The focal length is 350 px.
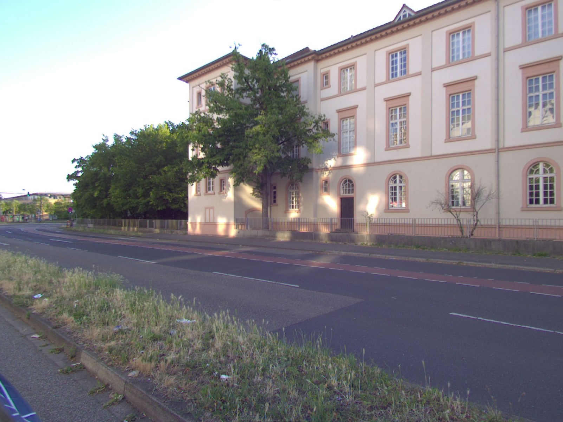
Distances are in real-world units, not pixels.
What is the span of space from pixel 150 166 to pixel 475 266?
100ft

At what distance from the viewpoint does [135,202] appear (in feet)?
109

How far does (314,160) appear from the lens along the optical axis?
2524cm

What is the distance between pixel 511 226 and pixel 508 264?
7251 mm

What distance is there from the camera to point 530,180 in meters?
17.2

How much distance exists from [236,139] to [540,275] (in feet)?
57.4

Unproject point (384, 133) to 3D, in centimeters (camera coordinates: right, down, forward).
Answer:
(643, -470, 2205)

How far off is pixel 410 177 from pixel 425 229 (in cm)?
306

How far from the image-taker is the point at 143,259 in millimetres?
12817

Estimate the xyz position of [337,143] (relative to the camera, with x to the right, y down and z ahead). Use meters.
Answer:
(3.90, -4.56, 24.30)

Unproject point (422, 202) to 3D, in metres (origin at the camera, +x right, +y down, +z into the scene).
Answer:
(8.14, -0.46, 20.29)

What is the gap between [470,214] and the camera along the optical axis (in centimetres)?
1863

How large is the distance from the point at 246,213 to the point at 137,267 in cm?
1570

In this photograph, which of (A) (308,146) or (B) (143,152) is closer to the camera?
(A) (308,146)

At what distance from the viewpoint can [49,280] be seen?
672 centimetres

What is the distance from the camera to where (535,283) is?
8397 millimetres

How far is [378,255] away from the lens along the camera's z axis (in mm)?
14444

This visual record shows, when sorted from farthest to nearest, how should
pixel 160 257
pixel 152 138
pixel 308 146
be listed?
pixel 152 138
pixel 308 146
pixel 160 257

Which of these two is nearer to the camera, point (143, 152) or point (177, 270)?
point (177, 270)

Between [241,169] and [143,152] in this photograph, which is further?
[143,152]

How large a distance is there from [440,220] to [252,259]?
11.9 metres

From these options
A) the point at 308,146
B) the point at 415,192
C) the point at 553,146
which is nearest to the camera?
the point at 553,146

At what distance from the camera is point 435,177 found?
19.8 metres
